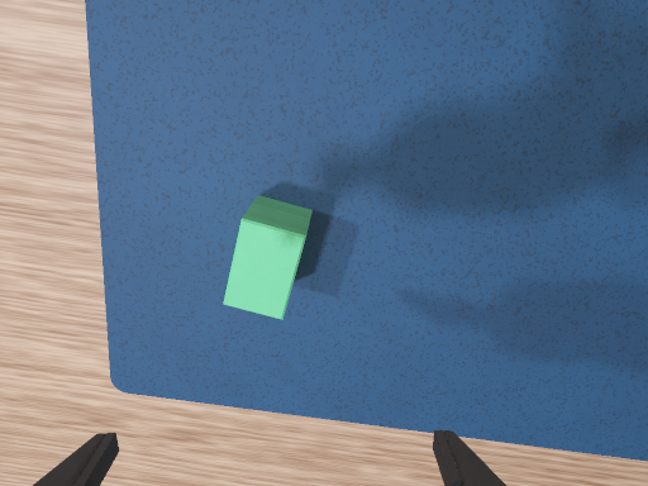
closest between the block at pixel (267, 256) and the spot at (299, 314)	block at pixel (267, 256)
the spot at (244, 466) camera range (cm)	29.4
estimated depth of the spot at (53, 86) (cm)	20.9
measured depth of the spot at (149, 42) (cm)	19.9
the spot at (442, 122) depth (cm)	20.6
